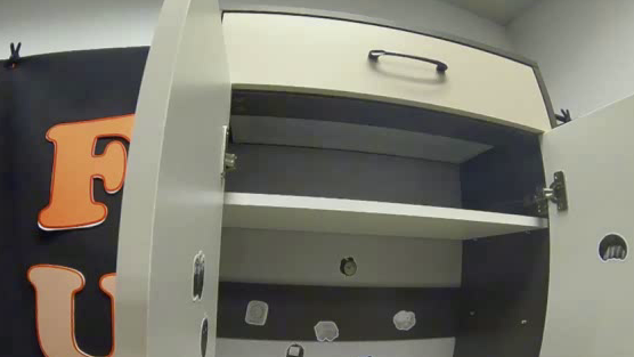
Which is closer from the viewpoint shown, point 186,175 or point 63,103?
point 186,175

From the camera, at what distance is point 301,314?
0.64 metres

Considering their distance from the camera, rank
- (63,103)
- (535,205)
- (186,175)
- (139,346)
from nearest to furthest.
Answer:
1. (139,346)
2. (186,175)
3. (535,205)
4. (63,103)

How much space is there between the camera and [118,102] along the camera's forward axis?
0.79m

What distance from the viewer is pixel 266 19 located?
506mm

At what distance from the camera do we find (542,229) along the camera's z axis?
20.48 inches

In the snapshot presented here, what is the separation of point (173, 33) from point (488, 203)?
2.179ft

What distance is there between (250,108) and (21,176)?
0.62 meters

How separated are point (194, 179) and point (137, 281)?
0.336ft

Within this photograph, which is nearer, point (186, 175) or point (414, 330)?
point (186, 175)

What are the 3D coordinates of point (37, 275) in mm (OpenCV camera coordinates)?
(-628, 227, 618)

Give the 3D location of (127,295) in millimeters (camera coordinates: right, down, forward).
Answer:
(-73, 50, 120)

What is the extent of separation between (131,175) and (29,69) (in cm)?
99.0

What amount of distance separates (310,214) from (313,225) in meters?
0.09

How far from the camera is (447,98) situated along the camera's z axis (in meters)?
0.51

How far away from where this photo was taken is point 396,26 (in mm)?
550

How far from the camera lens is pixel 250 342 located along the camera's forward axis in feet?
1.99

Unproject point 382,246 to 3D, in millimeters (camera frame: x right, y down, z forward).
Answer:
(134, 150, 711)

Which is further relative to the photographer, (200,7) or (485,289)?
(485,289)

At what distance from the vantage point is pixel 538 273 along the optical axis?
50.6 cm

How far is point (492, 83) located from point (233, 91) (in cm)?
41.1

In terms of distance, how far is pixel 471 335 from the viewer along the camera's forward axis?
0.64 metres

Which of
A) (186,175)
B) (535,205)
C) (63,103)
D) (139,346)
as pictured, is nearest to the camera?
(139,346)
